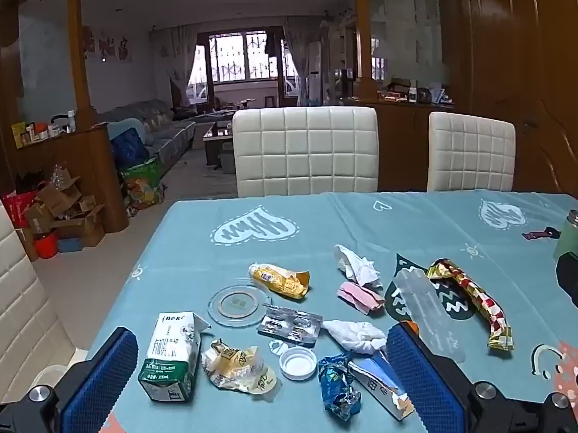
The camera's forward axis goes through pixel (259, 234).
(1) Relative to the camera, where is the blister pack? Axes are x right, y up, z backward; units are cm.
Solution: (3.6, -10.4, -36.9)
